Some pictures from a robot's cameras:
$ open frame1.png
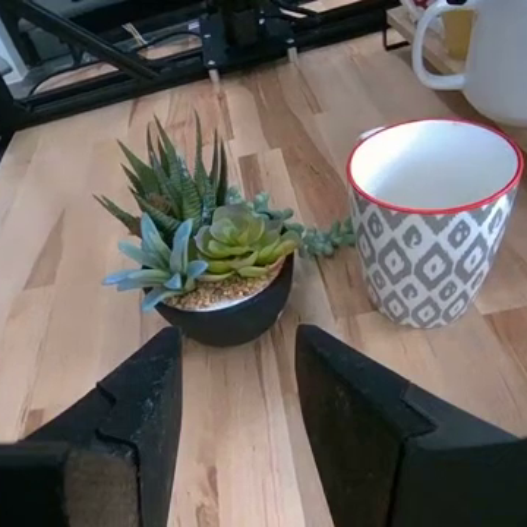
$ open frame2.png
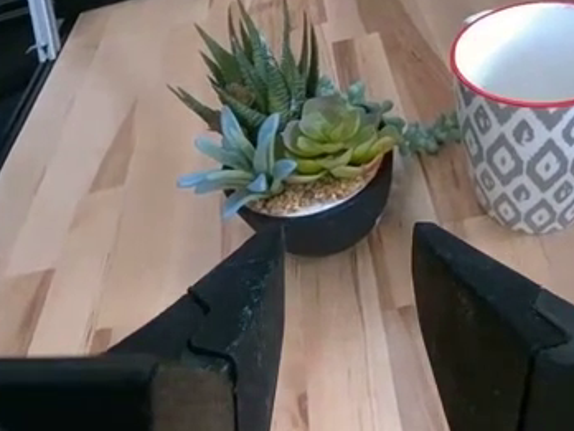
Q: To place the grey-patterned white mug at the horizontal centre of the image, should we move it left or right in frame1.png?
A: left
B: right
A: A
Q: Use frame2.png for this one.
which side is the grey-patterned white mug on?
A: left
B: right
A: B
